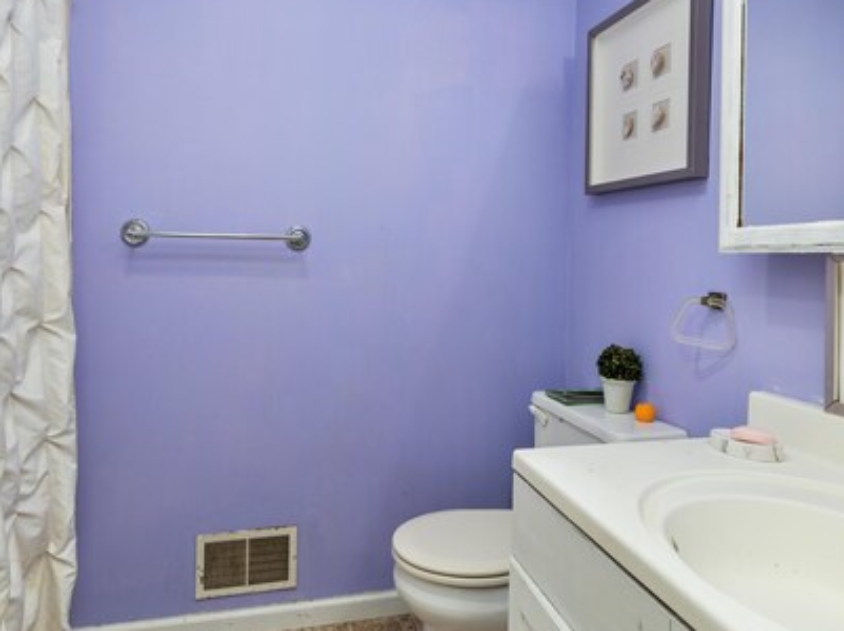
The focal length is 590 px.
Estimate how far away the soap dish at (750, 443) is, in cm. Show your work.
Edge pixels: (709, 437), (782, 451)
Physical size ~ 12.4 cm
Size in pixels = sqrt((782 - 709)**2 + (451 - 437)**2) = 74 px
Depth = focal length * physical size / size in pixels = 590 * 12.4 / 74 = 98.9 cm
